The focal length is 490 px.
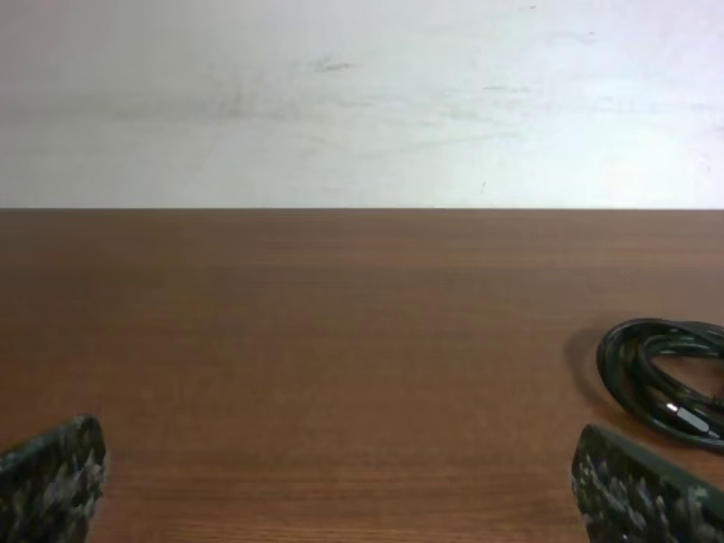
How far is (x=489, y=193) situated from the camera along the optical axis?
621 millimetres

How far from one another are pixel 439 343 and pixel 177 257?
293 millimetres

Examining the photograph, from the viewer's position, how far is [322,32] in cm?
53.0

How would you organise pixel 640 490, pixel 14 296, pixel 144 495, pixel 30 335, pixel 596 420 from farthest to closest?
pixel 14 296 > pixel 30 335 > pixel 596 420 > pixel 144 495 > pixel 640 490

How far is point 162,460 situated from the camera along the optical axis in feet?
0.963

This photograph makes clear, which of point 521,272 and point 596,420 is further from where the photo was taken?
point 521,272

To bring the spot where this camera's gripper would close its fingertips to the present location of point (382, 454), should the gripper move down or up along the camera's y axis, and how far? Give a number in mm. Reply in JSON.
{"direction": "down", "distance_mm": 78}

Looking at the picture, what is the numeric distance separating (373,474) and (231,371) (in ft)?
0.446

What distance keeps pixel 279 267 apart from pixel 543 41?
37.5cm

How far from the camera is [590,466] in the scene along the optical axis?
0.304 ft

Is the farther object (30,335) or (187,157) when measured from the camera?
(187,157)

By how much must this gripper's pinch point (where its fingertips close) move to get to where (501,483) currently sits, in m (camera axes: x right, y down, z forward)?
(0.084, 0.088, 0.188)

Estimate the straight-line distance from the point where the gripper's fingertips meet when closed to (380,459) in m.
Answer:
0.218

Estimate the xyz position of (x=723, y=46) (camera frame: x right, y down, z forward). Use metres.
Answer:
(0.390, -0.244, 0.534)

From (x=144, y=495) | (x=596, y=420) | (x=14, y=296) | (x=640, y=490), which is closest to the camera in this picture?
(x=640, y=490)

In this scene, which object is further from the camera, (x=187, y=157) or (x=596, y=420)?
(x=187, y=157)

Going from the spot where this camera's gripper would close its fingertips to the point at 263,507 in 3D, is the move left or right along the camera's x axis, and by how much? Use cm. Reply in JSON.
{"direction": "left", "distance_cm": 5.2}

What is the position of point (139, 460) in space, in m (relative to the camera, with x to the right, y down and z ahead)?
(-0.136, 0.116, 0.294)

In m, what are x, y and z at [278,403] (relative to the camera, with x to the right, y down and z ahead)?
(-0.058, 0.091, 0.336)

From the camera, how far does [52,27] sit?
528mm

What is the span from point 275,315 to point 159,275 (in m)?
0.144

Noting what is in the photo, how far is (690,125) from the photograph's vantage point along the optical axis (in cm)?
57.7

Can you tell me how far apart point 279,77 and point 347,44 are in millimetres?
85

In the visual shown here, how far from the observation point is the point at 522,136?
0.585 m

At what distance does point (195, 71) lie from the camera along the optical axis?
551 mm

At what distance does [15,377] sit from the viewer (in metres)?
0.355

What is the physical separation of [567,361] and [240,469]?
0.249 meters
